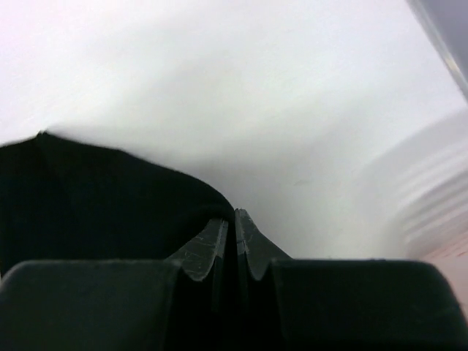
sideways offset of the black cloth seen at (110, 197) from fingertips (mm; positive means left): 76
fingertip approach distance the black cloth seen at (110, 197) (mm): 26
